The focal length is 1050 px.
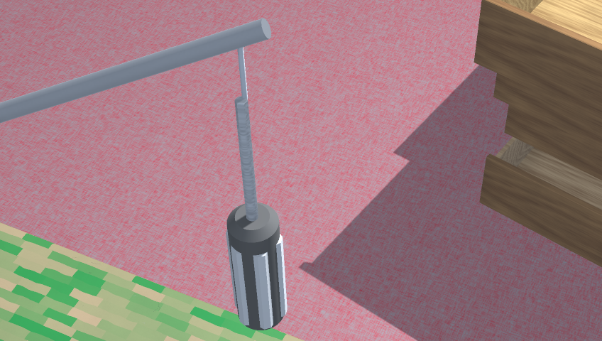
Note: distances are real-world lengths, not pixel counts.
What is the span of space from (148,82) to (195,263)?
52.4cm

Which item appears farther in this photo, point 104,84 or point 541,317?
point 541,317

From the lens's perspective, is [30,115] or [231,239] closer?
[231,239]

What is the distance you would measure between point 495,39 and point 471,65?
862mm

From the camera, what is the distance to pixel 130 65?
1.026 feet

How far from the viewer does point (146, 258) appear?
1.998 m

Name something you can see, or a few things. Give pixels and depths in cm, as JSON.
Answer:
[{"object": "screwdriver", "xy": [255, 244], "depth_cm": 35.6}]

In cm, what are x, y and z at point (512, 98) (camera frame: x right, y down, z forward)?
(33.4, -11.3, 165.5)

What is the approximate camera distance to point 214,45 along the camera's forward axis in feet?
0.991

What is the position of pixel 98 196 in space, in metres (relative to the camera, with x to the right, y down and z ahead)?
(-0.406, 0.052, 2.108)

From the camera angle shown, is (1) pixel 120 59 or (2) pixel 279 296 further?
(1) pixel 120 59

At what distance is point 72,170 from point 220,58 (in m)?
0.442

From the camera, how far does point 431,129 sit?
2209 mm

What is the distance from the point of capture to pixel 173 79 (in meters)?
2.336

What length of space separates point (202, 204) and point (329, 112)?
359 mm

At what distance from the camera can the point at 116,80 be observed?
1.034 ft

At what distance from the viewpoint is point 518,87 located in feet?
5.354

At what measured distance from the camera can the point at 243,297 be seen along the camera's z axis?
0.380 m
